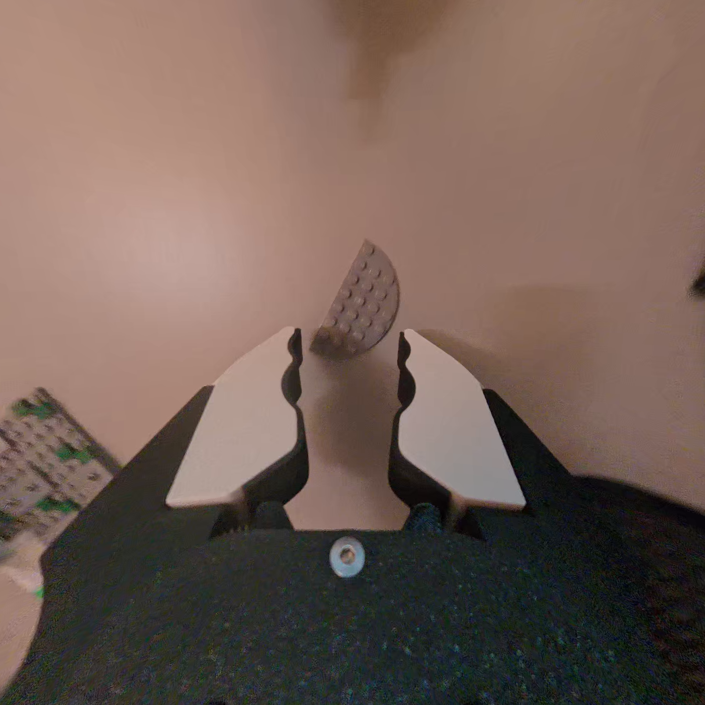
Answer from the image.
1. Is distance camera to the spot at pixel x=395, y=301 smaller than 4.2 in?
No.
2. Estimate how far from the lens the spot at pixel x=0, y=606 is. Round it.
8 in.
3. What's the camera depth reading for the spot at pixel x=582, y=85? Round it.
5 in.
